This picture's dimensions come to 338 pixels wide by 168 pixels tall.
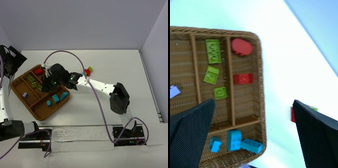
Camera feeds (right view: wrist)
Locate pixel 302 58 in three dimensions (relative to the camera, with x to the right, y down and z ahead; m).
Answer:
(0.206, -0.108, 0.578)

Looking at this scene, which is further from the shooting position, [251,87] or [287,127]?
[287,127]

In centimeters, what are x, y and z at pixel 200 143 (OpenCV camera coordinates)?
(-4.5, 5.0, 11.5)

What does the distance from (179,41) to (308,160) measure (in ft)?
1.28

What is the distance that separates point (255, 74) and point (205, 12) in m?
0.23

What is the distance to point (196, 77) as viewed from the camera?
0.34 m

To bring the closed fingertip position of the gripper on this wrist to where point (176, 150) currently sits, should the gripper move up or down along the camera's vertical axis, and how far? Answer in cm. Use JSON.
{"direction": "down", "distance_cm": 2.1}

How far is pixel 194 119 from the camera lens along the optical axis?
10.5cm

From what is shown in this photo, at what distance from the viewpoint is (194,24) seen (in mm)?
385

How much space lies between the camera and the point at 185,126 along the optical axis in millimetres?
93

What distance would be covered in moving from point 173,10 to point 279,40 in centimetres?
34.3

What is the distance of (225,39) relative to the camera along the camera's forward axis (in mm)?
376

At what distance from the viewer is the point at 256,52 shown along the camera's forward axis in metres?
0.42

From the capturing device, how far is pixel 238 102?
1.488 feet

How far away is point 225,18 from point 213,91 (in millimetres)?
226

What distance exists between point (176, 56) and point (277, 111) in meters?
0.39

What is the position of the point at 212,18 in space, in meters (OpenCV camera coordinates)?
(-0.122, -0.194, 0.405)

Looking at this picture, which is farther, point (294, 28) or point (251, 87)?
point (294, 28)

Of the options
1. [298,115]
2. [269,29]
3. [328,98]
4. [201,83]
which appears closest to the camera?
[298,115]

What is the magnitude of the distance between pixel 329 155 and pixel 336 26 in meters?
0.54

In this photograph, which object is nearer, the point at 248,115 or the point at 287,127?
the point at 248,115

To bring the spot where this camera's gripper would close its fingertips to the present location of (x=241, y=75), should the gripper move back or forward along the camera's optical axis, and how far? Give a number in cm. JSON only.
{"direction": "forward", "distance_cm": 28.3}

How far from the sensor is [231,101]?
39.8 centimetres

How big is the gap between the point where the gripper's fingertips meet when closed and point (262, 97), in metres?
0.29

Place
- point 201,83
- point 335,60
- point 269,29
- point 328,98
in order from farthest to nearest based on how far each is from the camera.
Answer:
point 328,98, point 335,60, point 269,29, point 201,83

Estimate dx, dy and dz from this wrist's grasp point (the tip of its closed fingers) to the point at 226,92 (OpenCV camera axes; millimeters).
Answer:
(-82, 9, 270)

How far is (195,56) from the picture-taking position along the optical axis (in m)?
0.34
